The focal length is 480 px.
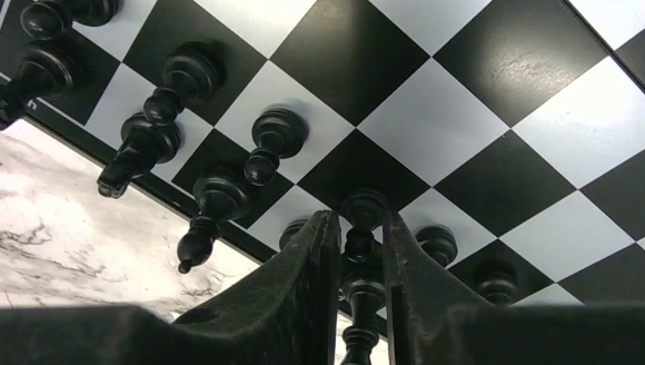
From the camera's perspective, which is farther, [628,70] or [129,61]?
[129,61]

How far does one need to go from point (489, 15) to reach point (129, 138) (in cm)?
10.7

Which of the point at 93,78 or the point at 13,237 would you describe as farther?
the point at 13,237

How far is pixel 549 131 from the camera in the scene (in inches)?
5.11

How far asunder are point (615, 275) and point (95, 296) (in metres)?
0.243

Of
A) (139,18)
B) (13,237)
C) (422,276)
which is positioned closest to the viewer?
(422,276)

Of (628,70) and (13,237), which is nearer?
(628,70)

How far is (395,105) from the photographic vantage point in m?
0.135

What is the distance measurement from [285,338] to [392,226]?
5.9 centimetres

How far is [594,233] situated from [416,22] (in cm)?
9.2

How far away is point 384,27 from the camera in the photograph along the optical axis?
12.1 cm

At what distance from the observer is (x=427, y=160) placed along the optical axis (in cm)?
14.5

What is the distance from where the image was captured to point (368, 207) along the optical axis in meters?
0.157

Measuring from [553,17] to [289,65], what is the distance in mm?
70

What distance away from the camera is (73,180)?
20.8 cm

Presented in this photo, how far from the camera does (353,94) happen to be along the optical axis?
0.445ft

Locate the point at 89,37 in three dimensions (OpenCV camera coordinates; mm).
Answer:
(-65, -41, 142)

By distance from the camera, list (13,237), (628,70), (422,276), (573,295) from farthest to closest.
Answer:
(13,237), (573,295), (628,70), (422,276)

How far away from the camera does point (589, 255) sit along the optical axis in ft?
0.513

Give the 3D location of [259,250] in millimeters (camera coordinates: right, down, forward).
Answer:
(-23, 26, 188)

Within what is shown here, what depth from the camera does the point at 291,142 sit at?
0.474ft

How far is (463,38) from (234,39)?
61mm

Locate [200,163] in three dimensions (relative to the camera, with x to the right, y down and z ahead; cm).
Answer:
(-3.9, -0.7, 16.4)
